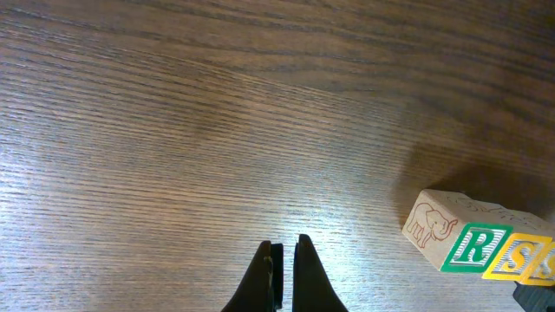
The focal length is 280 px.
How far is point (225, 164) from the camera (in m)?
0.123
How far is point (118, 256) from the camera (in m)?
0.130
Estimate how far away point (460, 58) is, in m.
0.126
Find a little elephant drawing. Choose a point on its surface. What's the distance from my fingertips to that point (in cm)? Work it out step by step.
Where the fingertips would meet: pixel (274, 256), depth ≈ 9.5 cm
Little elephant drawing: pixel (428, 225), depth ≈ 14.3 cm
Ahead = object depth - fingertip depth = 14.3 - 9.5 = 4.8 cm
Right of the fingertips ≈ 7.8 cm
Down from the fingertips ≈ 0.2 cm
Total distance = sqrt(ahead^2 + right^2 + down^2) = sqrt(4.8^2 + 7.8^2 + 0.2^2) = 9.2 cm
